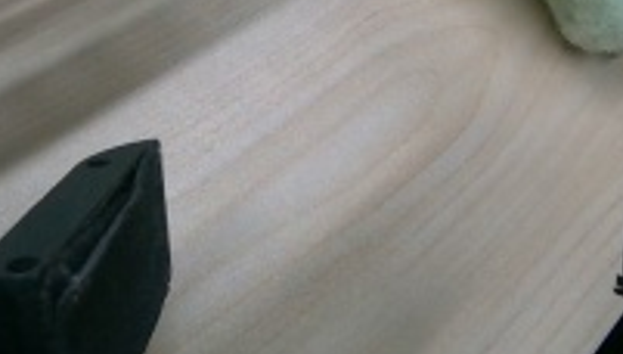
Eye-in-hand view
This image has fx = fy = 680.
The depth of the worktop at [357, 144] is 0.137 m.
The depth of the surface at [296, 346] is 0.118 m.
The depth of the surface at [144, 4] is 0.139 m.
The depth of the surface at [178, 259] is 0.120 m.
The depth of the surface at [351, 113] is 0.140 m.
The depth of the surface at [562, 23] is 0.153 m.
